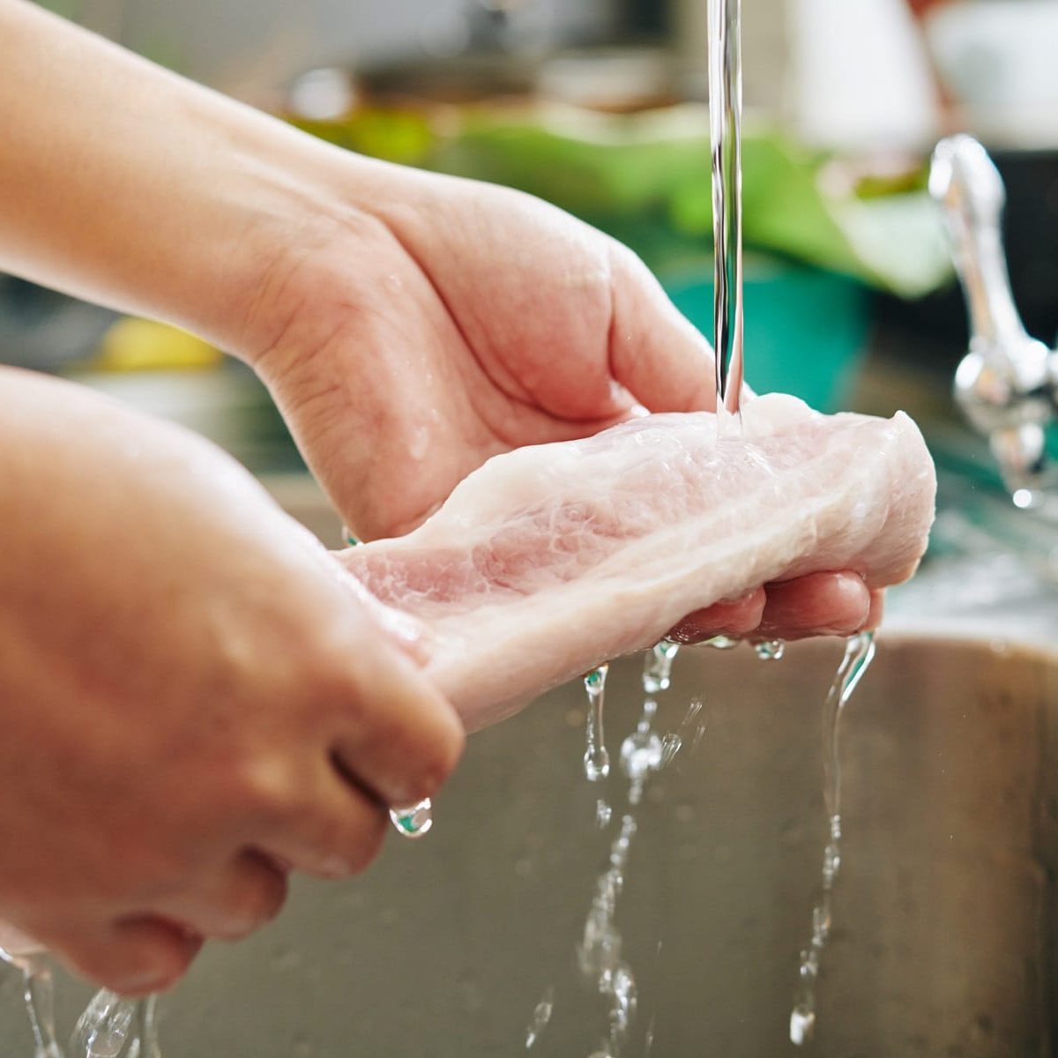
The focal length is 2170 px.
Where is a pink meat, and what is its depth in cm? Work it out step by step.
Location: (645, 539)
Opposite edges: (383, 602), (929, 458)
Size in the image = √((929 − 383)² + (602 − 458)²) = 565 px
Real size ≈ 14.0 cm
Depth = focal length × real size / size in the image = 2170 × 14.0 / 565 = 53.8 cm
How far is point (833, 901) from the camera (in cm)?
67.9
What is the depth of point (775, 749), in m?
0.695
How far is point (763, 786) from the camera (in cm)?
69.4
